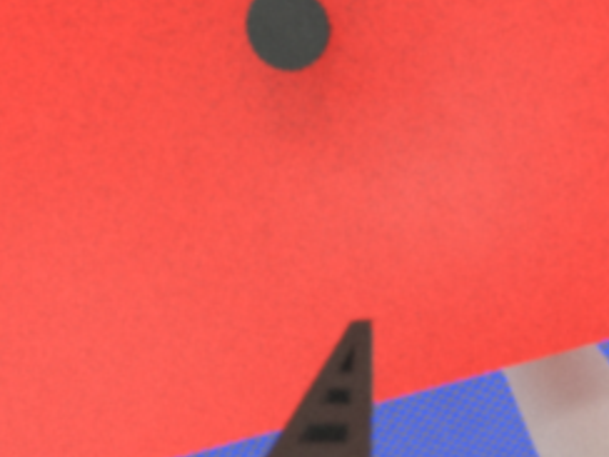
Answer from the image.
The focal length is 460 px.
Is the point at x=38, y=28 further away from the camera than the point at x=592, y=33? yep
hey which is further back, the point at x=173, y=176 or the cap @ x=288, y=28 point at x=173, y=176
What's the distance from my viewpoint to the point at x=310, y=335 (centimeters)? Leave out the unit. 22.6
